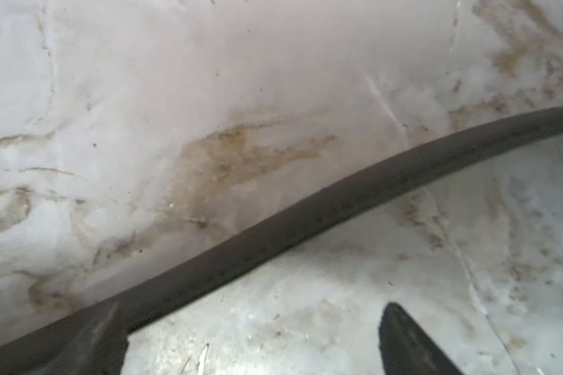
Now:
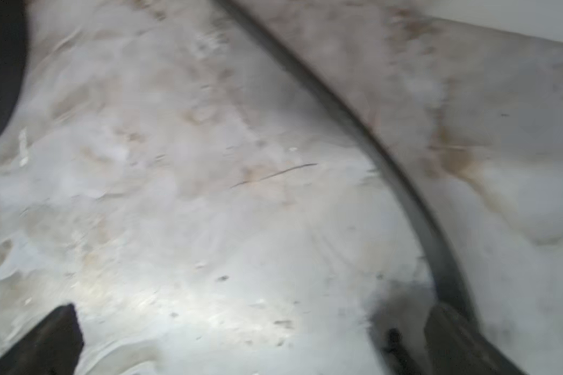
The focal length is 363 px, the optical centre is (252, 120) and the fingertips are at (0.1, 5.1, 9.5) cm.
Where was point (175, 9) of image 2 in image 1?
[459, 240]
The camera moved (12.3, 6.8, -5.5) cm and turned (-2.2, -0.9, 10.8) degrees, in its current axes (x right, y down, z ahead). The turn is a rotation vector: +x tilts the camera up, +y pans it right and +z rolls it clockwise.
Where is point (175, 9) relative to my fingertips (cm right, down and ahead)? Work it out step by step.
In image 1: (459, 240)
Lens distortion: small
With the camera's turn undone = (459, 240) rotated by (2.2, 0.9, -10.8) degrees = (482, 185)
Disparity in x = 482 - 175 = 307 px
Pixels from centre = 482 - 252 = 230 px
Depth = (focal length * move right - pixels from centre * move ahead) / disparity = (363 * 12.3 - 230 * (-5.5)) / 307 = (4464.9 - (-1265)) / 307 = 5729.9 / 307 = 18.7 cm
Right of the camera: about -4.0 cm
Down from the camera: about -5.3 cm
From the fingertips = (right, down, depth) - fingertips = (-4.0, -5.3, 18.7) - (0.1, 5.1, 9.5) = (-4.1, -10.4, 9.2) cm
Between the fingers? no
